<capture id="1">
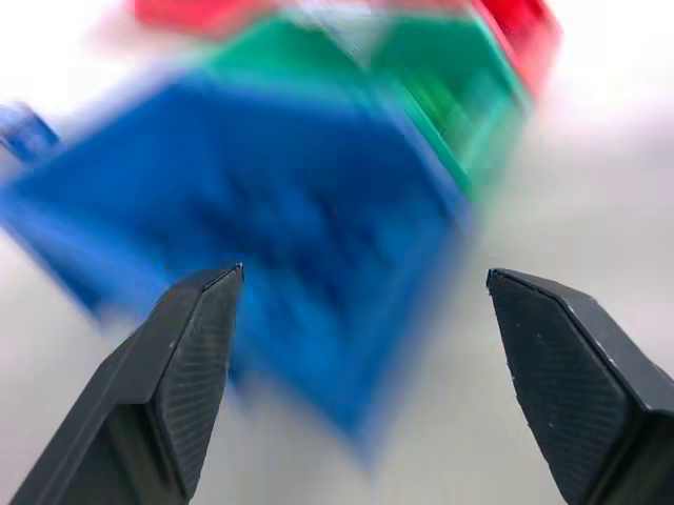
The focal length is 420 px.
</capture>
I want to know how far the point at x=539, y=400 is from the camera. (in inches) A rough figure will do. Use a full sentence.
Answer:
Measured from the camera, the point at x=539, y=400 is 3in away.
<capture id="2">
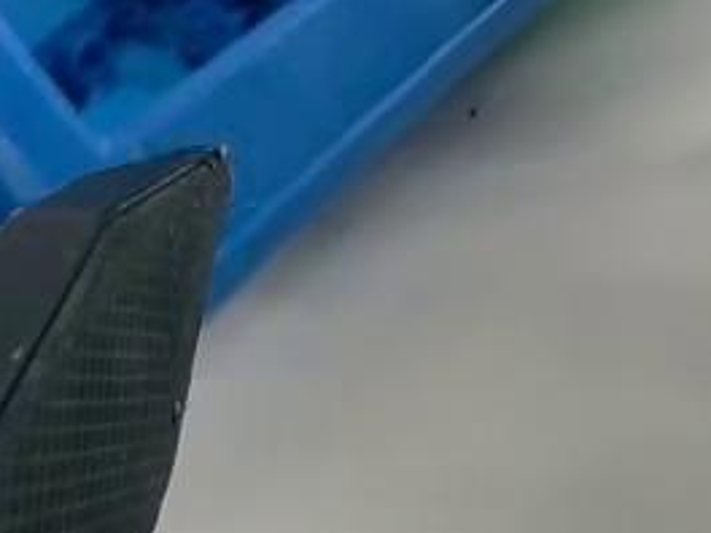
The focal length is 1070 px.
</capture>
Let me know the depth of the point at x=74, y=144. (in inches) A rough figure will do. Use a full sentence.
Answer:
Seen from the camera, the point at x=74, y=144 lies at a depth of 6in.
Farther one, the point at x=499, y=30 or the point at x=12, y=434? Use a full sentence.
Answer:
Seen from the camera, of the point at x=499, y=30 and the point at x=12, y=434 the further one is the point at x=499, y=30.
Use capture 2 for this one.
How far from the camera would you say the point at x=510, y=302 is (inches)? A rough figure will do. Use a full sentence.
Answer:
The point at x=510, y=302 is at a depth of 7in.
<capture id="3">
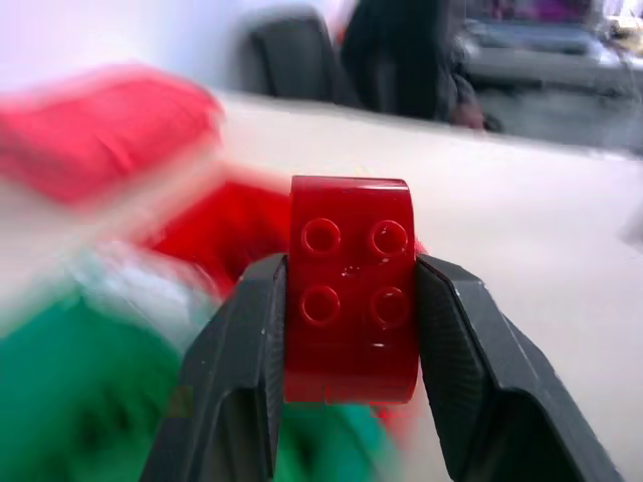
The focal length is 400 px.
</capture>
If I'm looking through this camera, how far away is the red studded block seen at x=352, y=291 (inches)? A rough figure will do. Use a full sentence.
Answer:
Relative to the camera, the red studded block seen at x=352, y=291 sits at a depth of 4in.
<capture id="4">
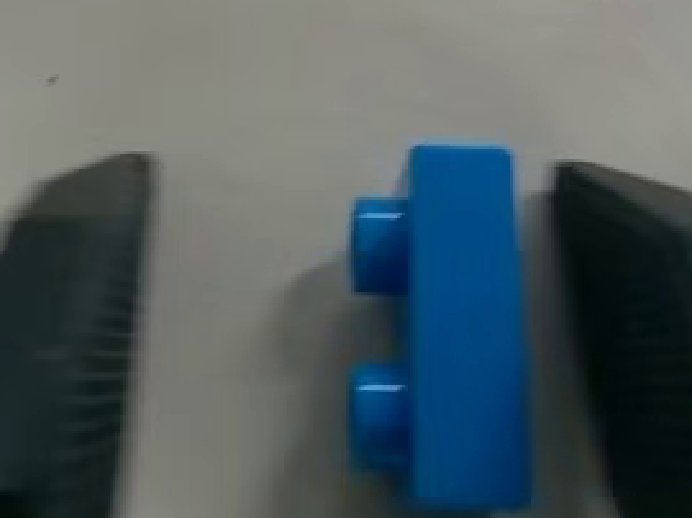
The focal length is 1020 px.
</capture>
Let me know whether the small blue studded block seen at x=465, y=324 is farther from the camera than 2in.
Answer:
Yes
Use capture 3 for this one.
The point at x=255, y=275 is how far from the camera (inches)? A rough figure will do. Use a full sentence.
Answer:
In camera coordinates, the point at x=255, y=275 has a depth of 3in.
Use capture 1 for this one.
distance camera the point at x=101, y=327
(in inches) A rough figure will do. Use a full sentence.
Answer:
By my estimate, the point at x=101, y=327 is 9in from the camera.
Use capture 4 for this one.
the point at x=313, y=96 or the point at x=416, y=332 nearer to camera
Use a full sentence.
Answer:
Of the point at x=313, y=96 and the point at x=416, y=332, the one in front from the camera's view is the point at x=416, y=332.
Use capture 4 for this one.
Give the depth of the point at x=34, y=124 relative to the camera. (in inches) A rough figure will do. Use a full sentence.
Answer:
The point at x=34, y=124 lies at roughly 4in from the camera.
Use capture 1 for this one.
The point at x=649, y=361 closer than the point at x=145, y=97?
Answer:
Yes
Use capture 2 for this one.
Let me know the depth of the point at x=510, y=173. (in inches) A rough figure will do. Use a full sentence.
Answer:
The range from the camera to the point at x=510, y=173 is 8in.
